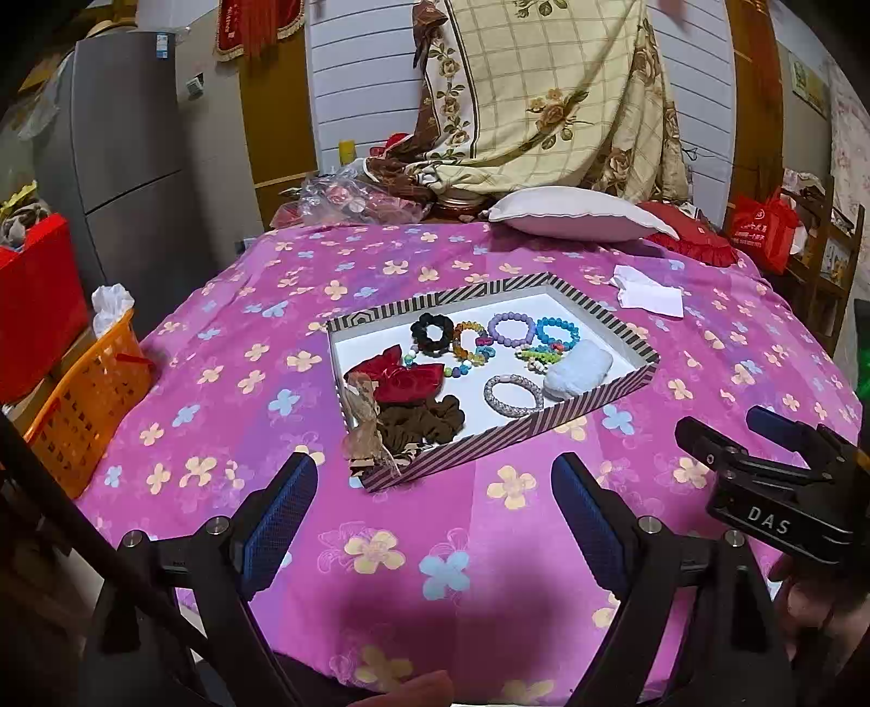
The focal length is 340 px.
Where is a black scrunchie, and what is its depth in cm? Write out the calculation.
Location: (430, 347)
Opposite edges: (411, 330), (453, 338)
Size in pixels = √((453 - 411)² + (338 - 330)²) = 43 px
Real size ≈ 5.1 cm
Depth = focal length × real size / size in pixels = 340 × 5.1 / 43 = 40.3 cm
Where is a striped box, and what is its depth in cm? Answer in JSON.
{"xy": [439, 457], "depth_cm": 25.4}
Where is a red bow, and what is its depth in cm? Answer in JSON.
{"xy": [400, 384], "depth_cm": 31.5}
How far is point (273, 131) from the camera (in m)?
1.022
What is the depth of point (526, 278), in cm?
46.0
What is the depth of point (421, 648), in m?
0.158
